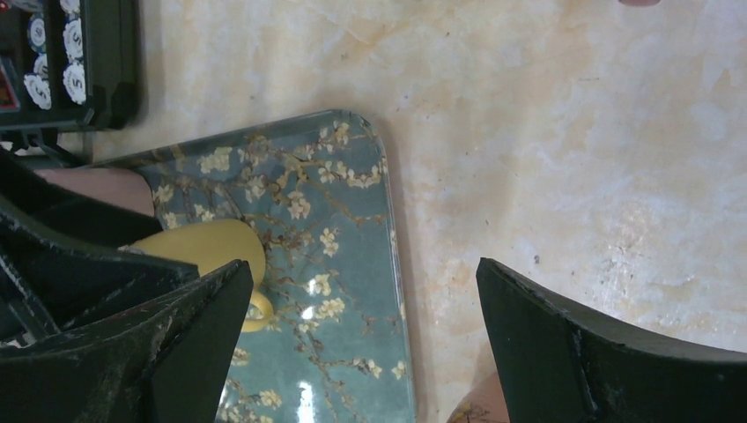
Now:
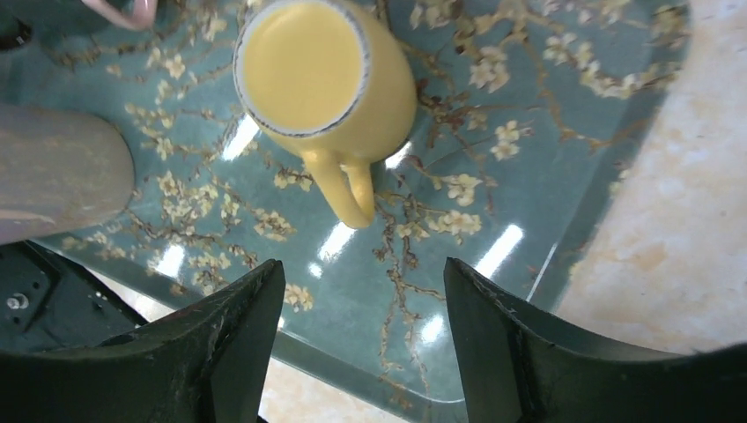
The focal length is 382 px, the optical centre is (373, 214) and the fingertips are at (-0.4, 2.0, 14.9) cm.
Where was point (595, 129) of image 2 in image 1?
[374, 208]
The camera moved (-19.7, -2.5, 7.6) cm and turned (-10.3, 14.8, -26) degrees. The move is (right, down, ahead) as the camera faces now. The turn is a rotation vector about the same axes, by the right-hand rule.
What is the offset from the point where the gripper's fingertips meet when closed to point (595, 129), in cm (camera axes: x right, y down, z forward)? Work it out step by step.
Match in image 1: (374, 208)
Lens distortion: small
Without the rotation = (374, 208) rotated by (10.3, -14.8, 26) degrees = (294, 117)
Disparity in x = 294 - 595 = -301 px
Pixels from centre = 294 - 373 = -79 px
Depth = (focal length * move right - pixels from centre * move ahead) / disparity = (382 * (-19.7) - (-79) * 7.6) / (-301) = (-7525.4 - (-600.4)) / (-301) = -6925 / (-301) = 23.0 cm
Right of the camera ≈ 13.5 cm
Down from the camera ≈ -5.2 cm
Offset = (right, down, depth) - fingertips = (13.5, -5.2, 23.0) - (-0.4, 2.0, 14.9) = (13.9, -7.2, 8.1) cm
Is that point where the fingertips would close? no
